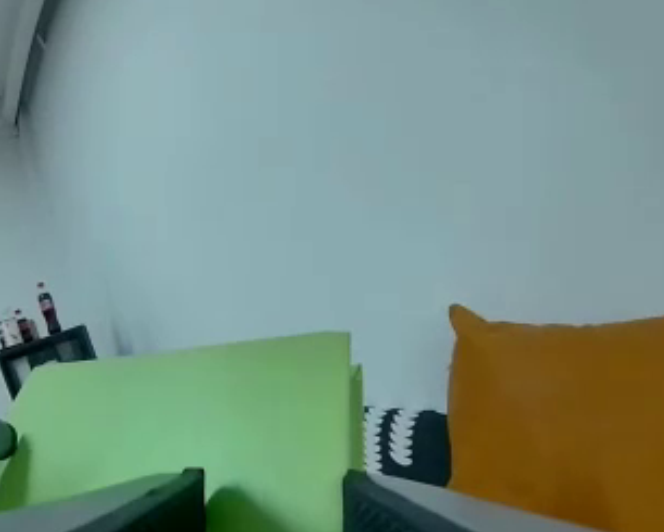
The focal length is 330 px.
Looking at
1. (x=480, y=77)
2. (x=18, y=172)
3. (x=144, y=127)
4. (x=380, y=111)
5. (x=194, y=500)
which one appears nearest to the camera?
(x=194, y=500)

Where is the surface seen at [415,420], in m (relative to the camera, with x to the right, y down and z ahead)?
(0.163, 0.280, 0.568)

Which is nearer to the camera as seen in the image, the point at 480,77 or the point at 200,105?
the point at 480,77

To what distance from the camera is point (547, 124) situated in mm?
416

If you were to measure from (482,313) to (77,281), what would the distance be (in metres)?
2.12

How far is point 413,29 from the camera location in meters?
0.48

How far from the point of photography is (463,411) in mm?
407

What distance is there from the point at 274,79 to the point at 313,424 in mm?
699

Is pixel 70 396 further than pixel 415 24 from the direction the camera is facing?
No

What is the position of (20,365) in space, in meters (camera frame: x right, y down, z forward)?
(-1.169, 0.346, 0.858)

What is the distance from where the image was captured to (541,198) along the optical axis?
437mm

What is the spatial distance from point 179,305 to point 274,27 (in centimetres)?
85.2

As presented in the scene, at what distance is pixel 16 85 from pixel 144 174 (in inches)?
65.93

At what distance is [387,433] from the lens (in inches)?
22.84

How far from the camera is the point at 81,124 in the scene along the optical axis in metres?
1.17

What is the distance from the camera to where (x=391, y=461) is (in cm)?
55.6

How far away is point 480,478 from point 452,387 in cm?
13.5

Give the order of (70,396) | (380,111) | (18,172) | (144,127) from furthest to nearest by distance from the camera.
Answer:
1. (18,172)
2. (144,127)
3. (380,111)
4. (70,396)

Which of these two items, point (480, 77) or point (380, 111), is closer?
point (480, 77)

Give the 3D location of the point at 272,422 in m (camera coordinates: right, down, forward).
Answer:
(-0.021, 0.059, 0.113)

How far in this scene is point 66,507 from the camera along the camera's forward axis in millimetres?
53

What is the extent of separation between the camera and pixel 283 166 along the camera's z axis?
0.67 metres

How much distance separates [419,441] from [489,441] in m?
0.21
